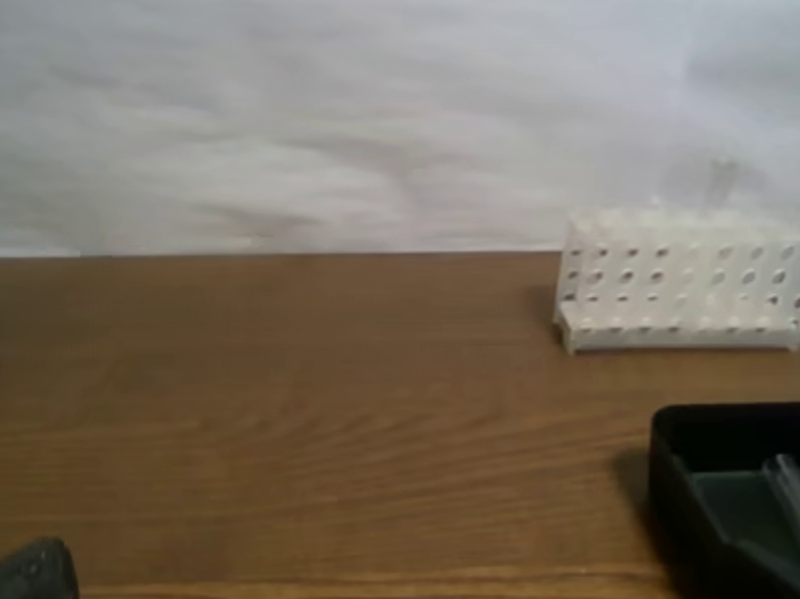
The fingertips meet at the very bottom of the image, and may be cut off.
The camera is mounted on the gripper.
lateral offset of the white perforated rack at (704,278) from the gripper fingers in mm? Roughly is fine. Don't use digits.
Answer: Right two hundred eleven millimetres.
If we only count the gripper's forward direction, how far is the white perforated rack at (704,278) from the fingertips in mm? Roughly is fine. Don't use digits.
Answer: Three hundred sixty-three millimetres.
